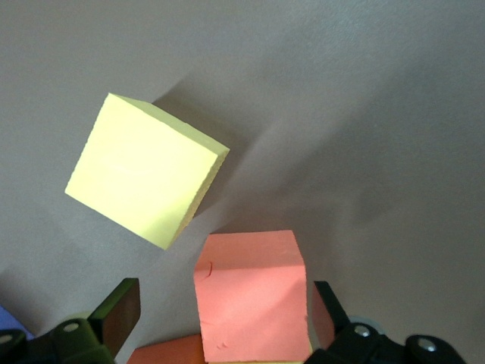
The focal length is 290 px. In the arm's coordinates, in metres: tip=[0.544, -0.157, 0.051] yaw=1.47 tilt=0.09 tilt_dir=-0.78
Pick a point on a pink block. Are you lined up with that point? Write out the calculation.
Pink block: pixel (250, 278)
Going straight down, the gripper lands at: (226, 294)
Offset right in the picture ~ 0.014 m
Offset up in the picture ~ 0.009 m
Picture right, in the arm's axes = (cos(yaw), sin(yaw)) = (cos(1.47), sin(1.47)) = (0.101, 0.995)
Picture up, in the arm's axes = (-sin(yaw), cos(yaw)) = (-0.995, 0.101)
Move = offset right * picture right + offset up * picture up = 0.014 * (0.101, 0.995) + 0.009 * (-0.995, 0.101) = (-0.008, 0.015) m
Target = tip + move = (0.544, -0.157) + (-0.008, 0.015) = (0.536, -0.142) m
Distance to move = sqrt((-0.008)**2 + 0.015**2) = 0.017 m
Lined up (within 0.02 m)? 0.017 < 0.02, so yes
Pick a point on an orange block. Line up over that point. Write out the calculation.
Orange block: pixel (184, 350)
Going straight down, the gripper lands at: (226, 294)
Offset right in the picture ~ -0.040 m
Offset up in the picture ~ -0.072 m
Picture right, in the arm's axes = (cos(yaw), sin(yaw)) = (cos(1.47), sin(1.47)) = (0.101, 0.995)
Picture up, in the arm's axes = (-sin(yaw), cos(yaw)) = (-0.995, 0.101)
Move = offset right * picture right + offset up * picture up = -0.040 * (0.101, 0.995) + (-0.072) * (-0.995, 0.101) = (0.068, -0.047) m
Target = tip + move = (0.544, -0.157) + (0.068, -0.047) = (0.612, -0.204) m
Distance to move = sqrt(0.068**2 + (-0.047)**2) = 0.083 m
Lined up before the move (within 0.02 m)? 0.083 >= 0.02, so no
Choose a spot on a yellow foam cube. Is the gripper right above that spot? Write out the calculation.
Yellow foam cube: pixel (147, 167)
Going straight down, the gripper lands at: (226, 294)
Offset right in the picture ~ -0.039 m
Offset up in the picture ~ 0.073 m
Picture right, in the arm's axes = (cos(yaw), sin(yaw)) = (cos(1.47), sin(1.47)) = (0.101, 0.995)
Picture up, in the arm's axes = (-sin(yaw), cos(yaw)) = (-0.995, 0.101)
Move = offset right * picture right + offset up * picture up = -0.039 * (0.101, 0.995) + 0.073 * (-0.995, 0.101) = (-0.077, -0.031) m
Target = tip + move = (0.544, -0.157) + (-0.077, -0.031) = (0.467, -0.188) m
Distance to move = sqrt((-0.077)**2 + (-0.031)**2) = 0.083 m
Lined up (within 0.02 m)? 0.083 >= 0.02, so no
